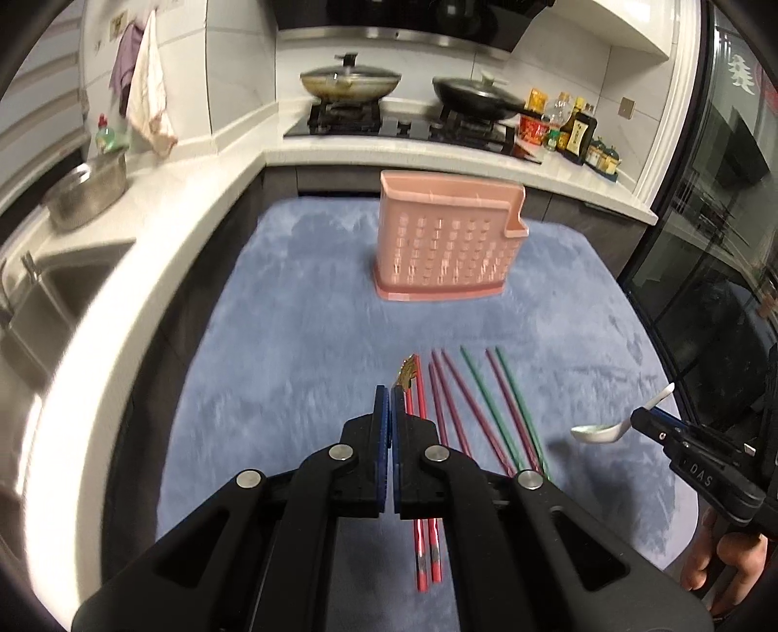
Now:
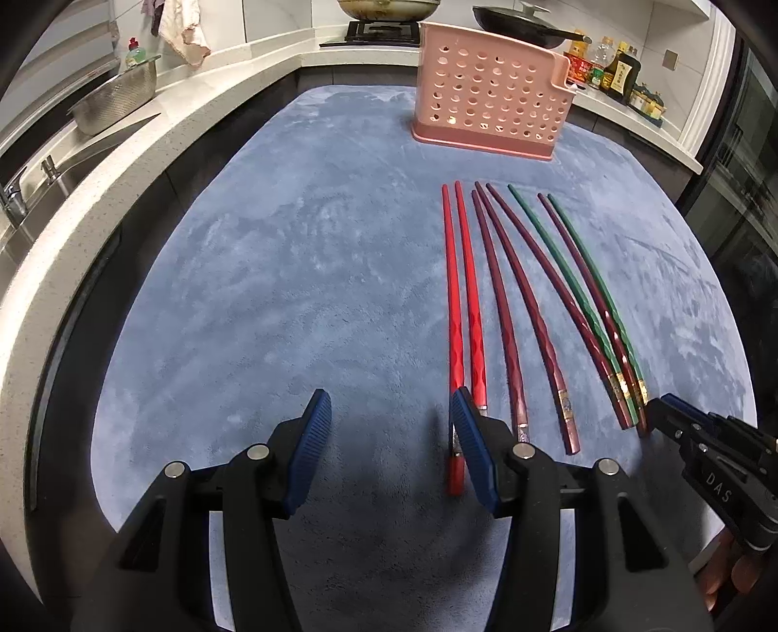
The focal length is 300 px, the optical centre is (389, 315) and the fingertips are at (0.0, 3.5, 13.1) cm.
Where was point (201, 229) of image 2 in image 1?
[208, 406]
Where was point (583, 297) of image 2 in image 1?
[515, 451]
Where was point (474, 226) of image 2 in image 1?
[430, 403]
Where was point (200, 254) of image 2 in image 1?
[215, 433]
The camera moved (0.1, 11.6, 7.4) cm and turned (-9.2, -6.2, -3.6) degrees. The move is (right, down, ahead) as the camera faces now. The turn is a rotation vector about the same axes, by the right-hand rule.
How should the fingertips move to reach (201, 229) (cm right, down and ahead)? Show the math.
Match in image 1: (208, 406)
Lens distortion: too large to triangulate
Depth by eye ≈ 22.0 cm
Right of the camera ≈ -16.7 cm
Down from the camera ≈ -7.7 cm
From the fingertips = (right, down, depth) − fingertips = (-16.7, -7.7, 22.0) − (0.0, 3.5, 13.1) = (-16.7, -11.2, 8.9) cm
Would closing now pinch that exact spot? no
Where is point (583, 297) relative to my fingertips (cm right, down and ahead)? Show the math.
Match in image 1: (515, 451)
Lens distortion: too large to triangulate
Depth by eye ≈ 19.1 cm
Right of the camera ≈ 14.6 cm
Down from the camera ≈ -1.4 cm
From the fingertips = (right, down, depth) − fingertips = (14.6, -1.4, 19.1) − (0.0, 3.5, 13.1) = (14.6, -4.9, 6.0) cm
Would closing now pinch that exact spot? no
